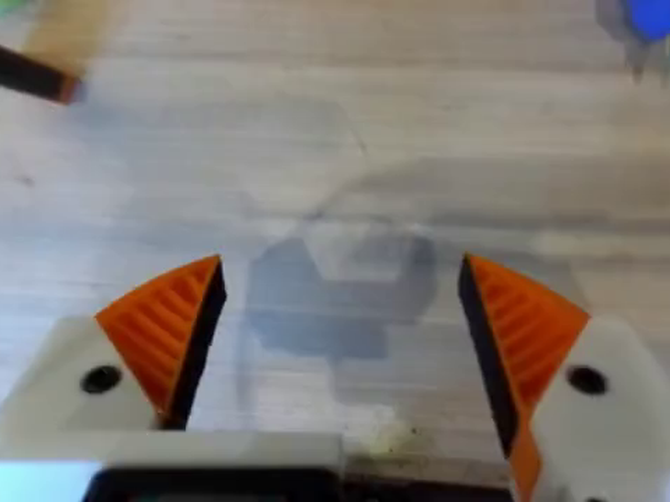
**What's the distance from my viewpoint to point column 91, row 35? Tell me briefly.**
About 11.6 inches.

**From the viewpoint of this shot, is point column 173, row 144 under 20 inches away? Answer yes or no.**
yes

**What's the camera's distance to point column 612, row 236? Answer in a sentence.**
That's 11.1 inches.

